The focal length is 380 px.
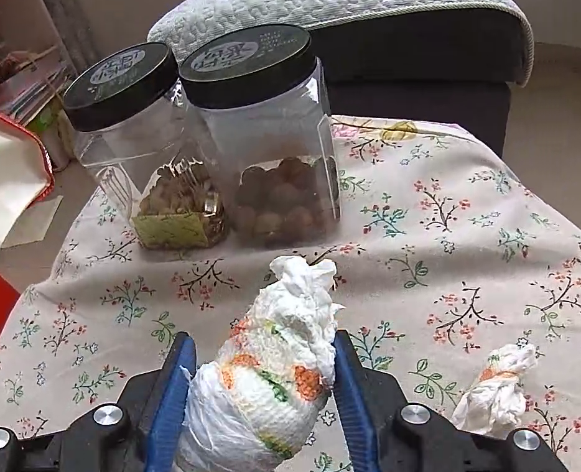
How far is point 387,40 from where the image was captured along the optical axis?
0.45 meters

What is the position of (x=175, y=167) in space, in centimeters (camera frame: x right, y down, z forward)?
(-8.4, -5.1, 27.0)

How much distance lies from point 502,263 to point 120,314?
0.31 metres

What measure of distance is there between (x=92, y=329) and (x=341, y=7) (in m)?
0.46

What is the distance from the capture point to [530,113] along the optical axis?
80.1 centimetres

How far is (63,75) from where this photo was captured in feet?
3.14

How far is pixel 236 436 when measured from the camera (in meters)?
0.09

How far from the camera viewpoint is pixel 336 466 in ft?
0.65

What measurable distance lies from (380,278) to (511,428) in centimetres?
14.2

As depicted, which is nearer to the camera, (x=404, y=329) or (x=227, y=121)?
(x=227, y=121)

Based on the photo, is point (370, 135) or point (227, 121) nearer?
point (227, 121)

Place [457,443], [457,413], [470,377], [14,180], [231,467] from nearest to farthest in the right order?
[457,443]
[231,467]
[14,180]
[457,413]
[470,377]

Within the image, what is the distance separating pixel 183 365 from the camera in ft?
0.33

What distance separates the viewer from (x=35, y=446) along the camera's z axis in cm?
6.2

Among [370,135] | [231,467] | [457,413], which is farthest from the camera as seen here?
[370,135]

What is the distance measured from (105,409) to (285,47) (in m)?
0.22

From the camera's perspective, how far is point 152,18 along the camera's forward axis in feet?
3.31

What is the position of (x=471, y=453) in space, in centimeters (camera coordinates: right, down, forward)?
(4.0, 4.6, 6.7)

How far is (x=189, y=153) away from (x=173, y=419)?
8.46 inches

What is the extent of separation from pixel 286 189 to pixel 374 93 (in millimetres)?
318

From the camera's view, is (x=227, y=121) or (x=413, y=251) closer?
(x=227, y=121)

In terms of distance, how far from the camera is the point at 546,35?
878 millimetres

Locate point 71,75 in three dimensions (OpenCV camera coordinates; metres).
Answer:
(-0.674, -0.511, 0.984)
